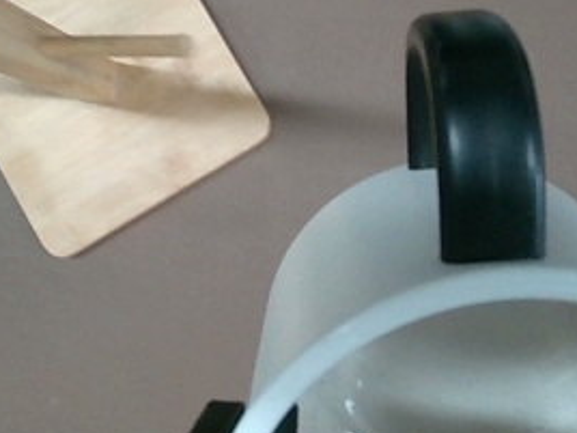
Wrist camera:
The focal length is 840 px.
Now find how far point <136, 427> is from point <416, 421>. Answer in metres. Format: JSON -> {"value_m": 0.345}
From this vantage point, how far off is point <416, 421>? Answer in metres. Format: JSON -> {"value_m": 0.211}
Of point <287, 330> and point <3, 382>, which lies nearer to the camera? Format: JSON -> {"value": "point <287, 330>"}
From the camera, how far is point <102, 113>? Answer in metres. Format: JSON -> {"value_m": 0.513}
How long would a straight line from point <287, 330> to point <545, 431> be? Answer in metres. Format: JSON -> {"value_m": 0.086}
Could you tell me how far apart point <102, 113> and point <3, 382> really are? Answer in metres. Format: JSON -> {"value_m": 0.180}
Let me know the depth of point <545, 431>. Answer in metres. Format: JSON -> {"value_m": 0.200}
